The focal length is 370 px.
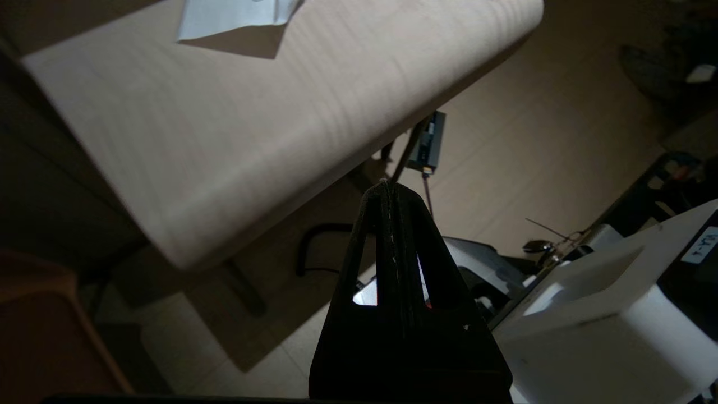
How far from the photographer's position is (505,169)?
3.974ft

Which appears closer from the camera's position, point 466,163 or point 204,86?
point 204,86

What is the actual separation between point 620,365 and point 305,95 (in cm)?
31.5

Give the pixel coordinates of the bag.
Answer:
(236, 13)

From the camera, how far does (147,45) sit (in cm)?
30.4

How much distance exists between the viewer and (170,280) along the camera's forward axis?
0.955 meters

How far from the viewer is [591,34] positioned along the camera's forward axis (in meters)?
1.485

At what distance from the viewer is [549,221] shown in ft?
3.845

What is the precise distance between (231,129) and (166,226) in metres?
0.089

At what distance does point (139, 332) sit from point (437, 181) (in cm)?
92.7

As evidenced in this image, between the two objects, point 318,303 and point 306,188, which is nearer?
point 306,188

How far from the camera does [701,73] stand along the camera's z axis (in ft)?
3.461

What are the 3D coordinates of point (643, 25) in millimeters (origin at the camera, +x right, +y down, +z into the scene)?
(1219, -787, 1540)

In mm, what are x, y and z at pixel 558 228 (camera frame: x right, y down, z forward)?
(644, 64, 1167)

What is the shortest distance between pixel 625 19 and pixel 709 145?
0.690 m

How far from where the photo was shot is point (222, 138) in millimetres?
282

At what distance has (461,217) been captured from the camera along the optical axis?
113.3 centimetres

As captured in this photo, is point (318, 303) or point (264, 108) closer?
point (264, 108)
